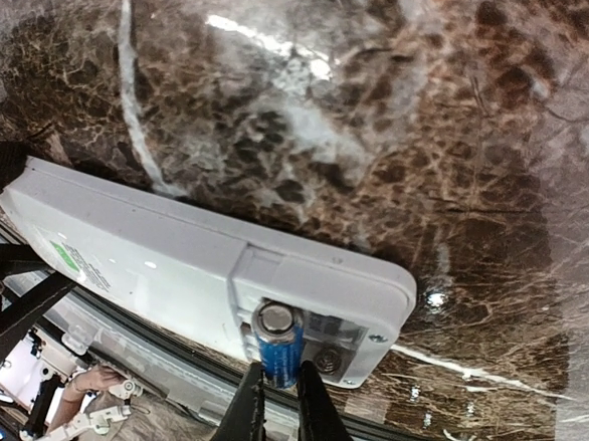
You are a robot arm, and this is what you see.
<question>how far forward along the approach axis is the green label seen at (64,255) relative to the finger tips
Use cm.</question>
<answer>1.6cm.</answer>
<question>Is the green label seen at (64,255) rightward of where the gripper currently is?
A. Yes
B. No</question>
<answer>B</answer>
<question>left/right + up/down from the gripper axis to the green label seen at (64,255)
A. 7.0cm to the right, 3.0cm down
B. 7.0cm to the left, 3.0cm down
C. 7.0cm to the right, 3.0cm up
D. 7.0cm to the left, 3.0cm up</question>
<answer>D</answer>
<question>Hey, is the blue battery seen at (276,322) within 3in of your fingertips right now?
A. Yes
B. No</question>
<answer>A</answer>
